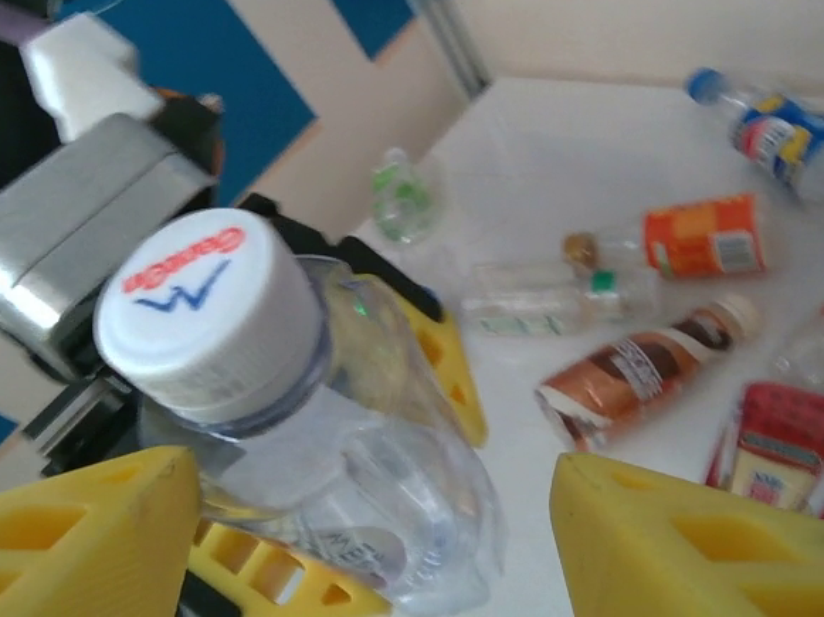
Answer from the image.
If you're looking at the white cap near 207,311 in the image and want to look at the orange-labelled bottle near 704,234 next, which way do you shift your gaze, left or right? right
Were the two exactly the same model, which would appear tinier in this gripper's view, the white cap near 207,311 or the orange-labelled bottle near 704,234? the orange-labelled bottle
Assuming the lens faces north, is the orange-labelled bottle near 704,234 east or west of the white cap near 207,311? east
